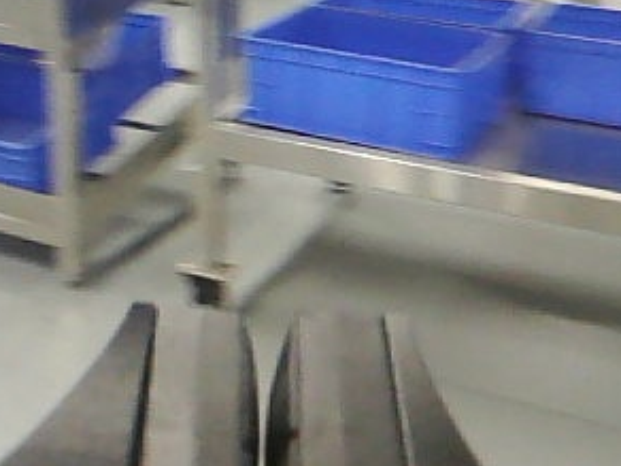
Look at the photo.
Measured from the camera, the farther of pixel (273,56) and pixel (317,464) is pixel (273,56).
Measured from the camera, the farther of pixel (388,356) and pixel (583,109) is pixel (583,109).
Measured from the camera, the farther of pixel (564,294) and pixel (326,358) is pixel (564,294).
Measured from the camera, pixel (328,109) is 1.8 m away.
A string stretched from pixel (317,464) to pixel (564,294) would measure 2.1 m.
